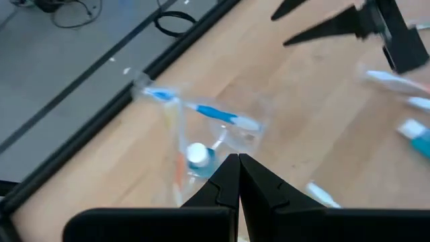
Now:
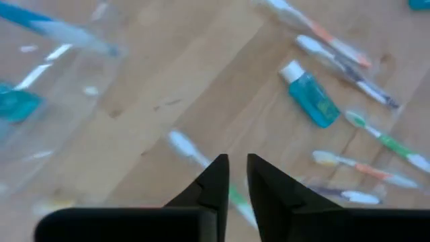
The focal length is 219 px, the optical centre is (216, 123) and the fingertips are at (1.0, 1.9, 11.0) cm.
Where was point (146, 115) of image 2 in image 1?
[287, 171]
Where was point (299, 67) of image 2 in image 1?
[418, 124]
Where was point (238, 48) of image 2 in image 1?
[353, 115]
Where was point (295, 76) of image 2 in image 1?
[416, 133]
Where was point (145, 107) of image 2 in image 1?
[286, 166]
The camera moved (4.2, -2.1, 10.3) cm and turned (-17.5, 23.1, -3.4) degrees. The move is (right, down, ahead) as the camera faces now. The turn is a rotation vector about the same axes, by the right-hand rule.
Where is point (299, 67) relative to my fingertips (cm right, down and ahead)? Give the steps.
In image 1: (418, 124)
Lens distortion: small
Without the rotation = (418, 124) rotated by (17.5, -23.1, 3.4) degrees = (299, 70)
Shift in y = 70 - 67 = 3 px, too small to triangulate
Depth ≈ 25.9 cm
Right of the camera = (x - centre x) · depth / focal length = (299 - 216) · 25.9 / 219 = 9.8 cm
Down from the camera = (y - centre y) · depth / focal length = (67 - 123) · 25.9 / 219 = -6.6 cm
Offset = (right, down, depth) - fingertips = (9.8, -6.6, 25.9) - (1.0, 1.9, 11.0) = (8.8, -8.5, 14.9) cm
Between the fingers? no
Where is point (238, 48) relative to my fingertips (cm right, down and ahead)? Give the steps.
In image 1: (353, 115)
Lens distortion: small, but the shift is too small to rely on once the turn is undone
Depth ≈ 25.7 cm
Right of the camera = (x - centre x) · depth / focal length = (238 - 216) · 25.7 / 219 = 2.6 cm
Down from the camera = (y - centre y) · depth / focal length = (48 - 123) · 25.7 / 219 = -8.8 cm
Offset = (right, down, depth) - fingertips = (2.6, -8.8, 25.7) - (1.0, 1.9, 11.0) = (1.6, -10.7, 14.7) cm
Between the fingers? no
